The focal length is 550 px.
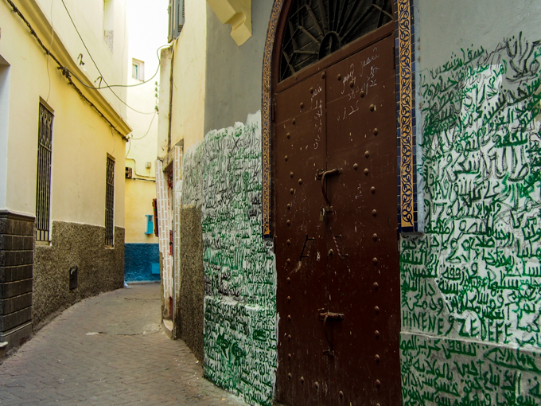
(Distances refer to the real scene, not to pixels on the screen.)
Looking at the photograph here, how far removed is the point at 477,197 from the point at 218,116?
388 cm

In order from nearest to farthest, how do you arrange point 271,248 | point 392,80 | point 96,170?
point 392,80
point 271,248
point 96,170

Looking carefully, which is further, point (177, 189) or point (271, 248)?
point (177, 189)

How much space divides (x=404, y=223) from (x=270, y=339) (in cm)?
216

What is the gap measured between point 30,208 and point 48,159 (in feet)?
5.20

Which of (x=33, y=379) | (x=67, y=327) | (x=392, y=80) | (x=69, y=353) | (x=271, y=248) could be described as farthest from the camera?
(x=67, y=327)

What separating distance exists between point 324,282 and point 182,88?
5.51 metres

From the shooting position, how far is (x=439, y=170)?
120 inches

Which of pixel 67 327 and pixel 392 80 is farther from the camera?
pixel 67 327

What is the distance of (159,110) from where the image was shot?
36.9 feet

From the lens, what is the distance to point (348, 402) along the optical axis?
382 centimetres

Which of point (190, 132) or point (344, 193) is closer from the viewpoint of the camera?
point (344, 193)

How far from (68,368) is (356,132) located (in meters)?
4.78

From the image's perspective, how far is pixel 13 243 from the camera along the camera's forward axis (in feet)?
24.3

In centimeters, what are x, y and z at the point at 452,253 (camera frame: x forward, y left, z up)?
(295, -99, -28)

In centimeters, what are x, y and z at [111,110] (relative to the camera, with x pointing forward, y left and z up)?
(1420, 408, 239)

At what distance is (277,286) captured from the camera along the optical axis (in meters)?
4.83

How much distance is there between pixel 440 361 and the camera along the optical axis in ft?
9.80

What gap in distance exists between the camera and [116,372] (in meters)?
6.46

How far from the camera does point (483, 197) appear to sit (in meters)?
2.79

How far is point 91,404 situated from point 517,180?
439 cm

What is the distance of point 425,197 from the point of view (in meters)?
3.14

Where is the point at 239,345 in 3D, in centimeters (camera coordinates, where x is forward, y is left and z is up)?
(545, 31, -141)
